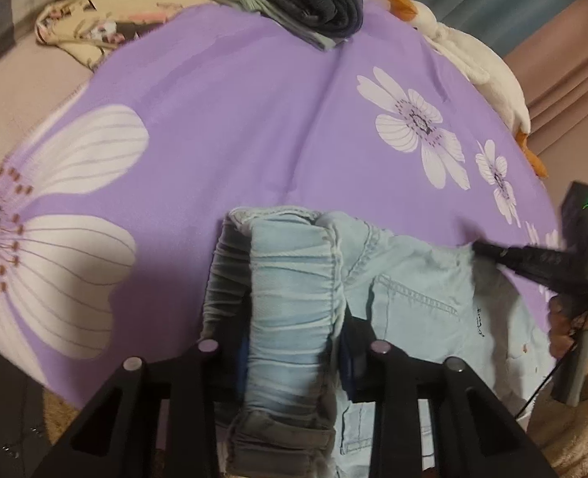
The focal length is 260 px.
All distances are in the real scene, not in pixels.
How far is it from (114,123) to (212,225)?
3.82 inches

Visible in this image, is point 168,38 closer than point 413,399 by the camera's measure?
No

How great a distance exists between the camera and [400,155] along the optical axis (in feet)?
0.831

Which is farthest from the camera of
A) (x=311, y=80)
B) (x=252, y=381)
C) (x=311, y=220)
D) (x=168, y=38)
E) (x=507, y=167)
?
(x=507, y=167)

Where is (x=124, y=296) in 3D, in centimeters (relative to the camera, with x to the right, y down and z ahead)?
(-8.1, 2.8, 10.1)

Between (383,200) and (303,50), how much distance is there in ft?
0.714

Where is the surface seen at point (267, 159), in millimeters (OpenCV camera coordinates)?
(-18, -54, 167)

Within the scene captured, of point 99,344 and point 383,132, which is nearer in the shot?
point 99,344

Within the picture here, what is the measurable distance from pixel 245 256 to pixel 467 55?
0.906 meters

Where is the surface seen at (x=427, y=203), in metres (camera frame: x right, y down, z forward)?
(0.142, -0.037, 0.242)

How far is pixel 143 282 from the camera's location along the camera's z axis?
0.354 ft

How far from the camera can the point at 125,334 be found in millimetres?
96

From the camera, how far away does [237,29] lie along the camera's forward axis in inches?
7.85

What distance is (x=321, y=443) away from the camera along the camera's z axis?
0.071m

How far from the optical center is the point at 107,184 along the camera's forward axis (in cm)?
11.2

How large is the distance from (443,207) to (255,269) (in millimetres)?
256

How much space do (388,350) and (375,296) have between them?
0.063 meters

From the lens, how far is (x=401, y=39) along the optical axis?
387 mm

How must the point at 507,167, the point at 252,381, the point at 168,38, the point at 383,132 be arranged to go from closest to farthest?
1. the point at 252,381
2. the point at 168,38
3. the point at 383,132
4. the point at 507,167

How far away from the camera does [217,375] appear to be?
68 millimetres

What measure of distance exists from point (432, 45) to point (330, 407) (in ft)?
2.429

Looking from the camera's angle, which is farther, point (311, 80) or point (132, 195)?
point (311, 80)

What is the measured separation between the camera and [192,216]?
0.131 meters
